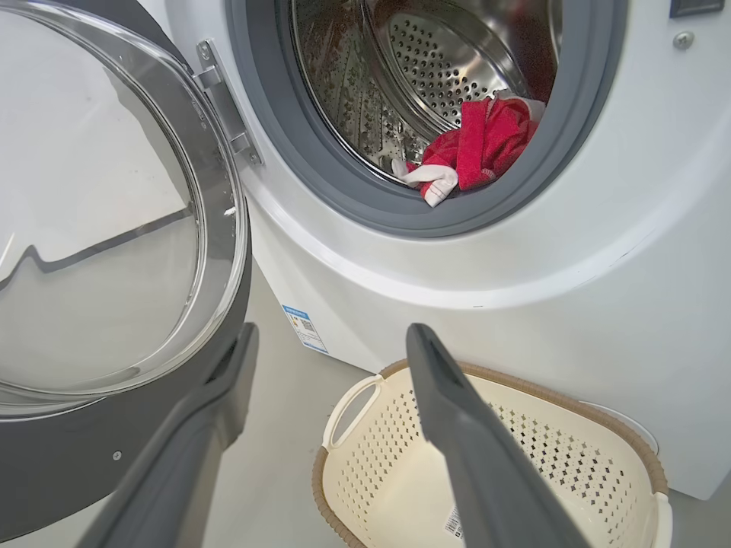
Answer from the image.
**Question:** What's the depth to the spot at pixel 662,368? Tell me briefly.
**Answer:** The camera is 12.1 inches from the spot at pixel 662,368.

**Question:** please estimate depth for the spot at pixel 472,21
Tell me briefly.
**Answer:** Roughly 21.2 inches from the viewpoint.

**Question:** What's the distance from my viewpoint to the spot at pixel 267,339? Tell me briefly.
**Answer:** 29.5 inches, roughly.

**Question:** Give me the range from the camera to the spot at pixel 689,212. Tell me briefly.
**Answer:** The spot at pixel 689,212 sits about 9.1 inches away.

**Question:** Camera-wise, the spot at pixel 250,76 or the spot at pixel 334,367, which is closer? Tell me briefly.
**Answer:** Pretty sure it's the spot at pixel 250,76.

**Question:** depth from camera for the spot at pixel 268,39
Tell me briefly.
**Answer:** Depth: 14.2 inches.

